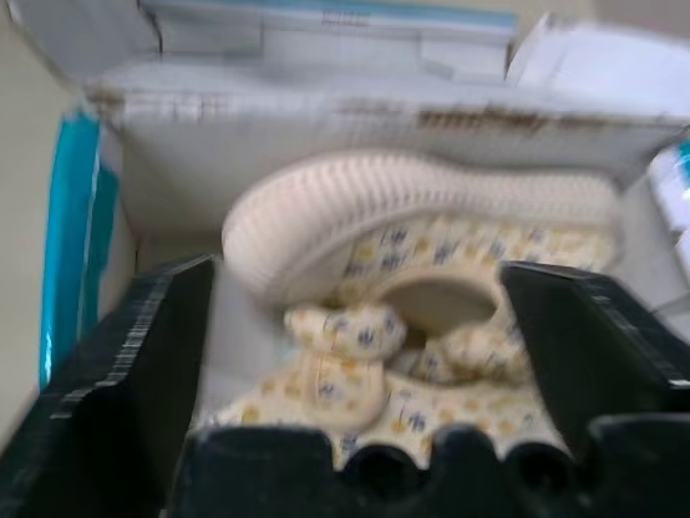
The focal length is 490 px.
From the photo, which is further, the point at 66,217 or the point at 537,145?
the point at 537,145

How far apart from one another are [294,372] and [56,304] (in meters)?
0.08

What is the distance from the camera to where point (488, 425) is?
0.17 metres

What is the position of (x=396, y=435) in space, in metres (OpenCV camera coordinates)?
(0.017, 0.057, 0.161)

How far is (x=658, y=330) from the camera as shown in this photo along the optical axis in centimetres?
6.7

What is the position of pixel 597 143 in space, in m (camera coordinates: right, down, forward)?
(0.101, -0.046, 0.199)

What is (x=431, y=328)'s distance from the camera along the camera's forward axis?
0.19 metres

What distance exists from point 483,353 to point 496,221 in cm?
5.2

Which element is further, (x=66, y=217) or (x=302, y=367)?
(x=302, y=367)

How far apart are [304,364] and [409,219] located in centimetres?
6.1

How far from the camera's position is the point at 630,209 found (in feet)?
0.69

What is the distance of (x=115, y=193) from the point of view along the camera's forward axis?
0.448ft

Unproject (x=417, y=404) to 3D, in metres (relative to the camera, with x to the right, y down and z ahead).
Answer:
(0.024, 0.048, 0.165)

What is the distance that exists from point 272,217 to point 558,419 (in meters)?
0.10

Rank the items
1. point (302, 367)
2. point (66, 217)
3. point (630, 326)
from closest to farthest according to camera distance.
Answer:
point (630, 326) < point (66, 217) < point (302, 367)

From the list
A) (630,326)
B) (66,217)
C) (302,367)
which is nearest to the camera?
(630,326)

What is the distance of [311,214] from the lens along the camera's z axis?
15.8cm

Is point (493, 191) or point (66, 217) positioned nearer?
point (66, 217)

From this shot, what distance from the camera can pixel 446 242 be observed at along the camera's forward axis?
0.596 ft

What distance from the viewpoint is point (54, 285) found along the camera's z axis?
110 mm

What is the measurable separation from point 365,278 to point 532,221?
7.3cm

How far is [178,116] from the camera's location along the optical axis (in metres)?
0.14
